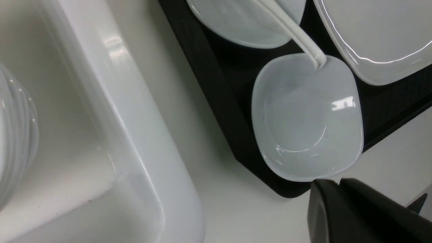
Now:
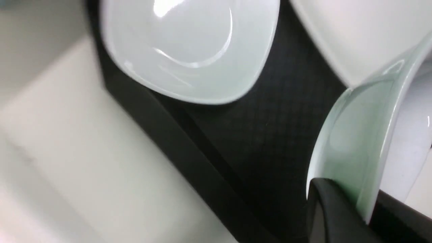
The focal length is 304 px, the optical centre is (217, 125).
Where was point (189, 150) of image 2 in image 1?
[202, 65]
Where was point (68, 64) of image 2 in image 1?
out of view
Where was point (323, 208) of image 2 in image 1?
on the gripper
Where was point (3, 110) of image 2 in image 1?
out of view
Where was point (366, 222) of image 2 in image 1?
on the gripper
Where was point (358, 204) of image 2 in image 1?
on the gripper
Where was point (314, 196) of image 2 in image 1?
on the gripper
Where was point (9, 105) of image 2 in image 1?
out of view
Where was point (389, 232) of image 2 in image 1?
on the gripper
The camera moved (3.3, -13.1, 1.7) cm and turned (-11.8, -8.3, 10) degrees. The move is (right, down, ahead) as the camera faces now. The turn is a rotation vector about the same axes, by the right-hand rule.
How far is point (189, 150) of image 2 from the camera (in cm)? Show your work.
In image 1: (202, 65)
Lens distortion: small
Corrected for the turn = (202, 65) rotated by (11.8, 8.3, -10) degrees = (230, -4)
Disparity in y = -4 - 150 = -154 px
Pixels from centre = -4 - 125 = -129 px
Depth = (focal length * move down - pixels from centre * move ahead) / disparity = (304 * (-13.1) - (-129) * 1.7) / (-154) = (-3982.4 - (-219.3)) / (-154) = -3763.1 / (-154) = 24.4 cm
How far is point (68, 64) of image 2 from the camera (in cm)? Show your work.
In image 1: out of view, so can't triangulate
Depth ~ 24.9 cm
